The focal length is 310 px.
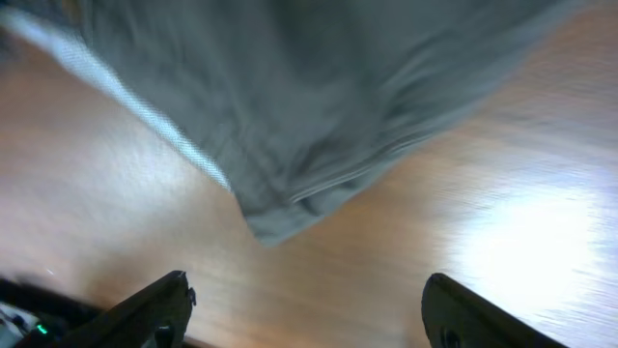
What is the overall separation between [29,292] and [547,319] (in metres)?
0.607

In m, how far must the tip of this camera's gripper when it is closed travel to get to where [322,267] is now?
0.163

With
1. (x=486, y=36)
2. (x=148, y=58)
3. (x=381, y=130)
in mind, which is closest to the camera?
(x=486, y=36)

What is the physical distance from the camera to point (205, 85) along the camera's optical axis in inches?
7.99

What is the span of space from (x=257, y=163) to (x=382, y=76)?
100 millimetres

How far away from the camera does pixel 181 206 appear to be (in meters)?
0.265

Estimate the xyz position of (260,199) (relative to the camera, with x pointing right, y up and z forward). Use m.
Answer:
(-0.033, -0.019, 0.227)

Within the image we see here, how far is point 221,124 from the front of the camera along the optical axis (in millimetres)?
213

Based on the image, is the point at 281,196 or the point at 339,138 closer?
the point at 339,138

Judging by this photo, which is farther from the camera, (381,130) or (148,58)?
(148,58)

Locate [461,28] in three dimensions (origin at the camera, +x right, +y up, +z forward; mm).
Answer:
(75, 70, 150)

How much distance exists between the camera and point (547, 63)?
0.147 meters

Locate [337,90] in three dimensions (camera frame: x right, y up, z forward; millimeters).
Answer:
(18, 48, 181)

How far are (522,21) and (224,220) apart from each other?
0.755 ft

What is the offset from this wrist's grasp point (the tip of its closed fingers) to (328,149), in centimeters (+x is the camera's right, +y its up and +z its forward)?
(1.4, 5.0, 10.4)

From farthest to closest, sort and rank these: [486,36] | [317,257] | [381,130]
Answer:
[317,257] > [381,130] > [486,36]

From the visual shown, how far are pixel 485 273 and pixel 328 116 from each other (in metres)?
0.150

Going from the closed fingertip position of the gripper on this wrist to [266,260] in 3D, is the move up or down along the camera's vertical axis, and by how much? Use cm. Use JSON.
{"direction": "down", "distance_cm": 3.9}

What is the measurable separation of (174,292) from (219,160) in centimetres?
15.2

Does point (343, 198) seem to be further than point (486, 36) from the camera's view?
Yes

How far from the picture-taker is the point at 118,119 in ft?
0.783

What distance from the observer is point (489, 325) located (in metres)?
0.063

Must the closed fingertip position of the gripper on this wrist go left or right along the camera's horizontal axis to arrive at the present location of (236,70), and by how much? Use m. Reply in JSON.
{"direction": "left", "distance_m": 0.043}

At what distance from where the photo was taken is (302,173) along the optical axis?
0.695 ft

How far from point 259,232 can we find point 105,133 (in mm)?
148

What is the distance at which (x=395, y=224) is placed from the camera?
213 mm

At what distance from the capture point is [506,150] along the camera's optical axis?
170mm
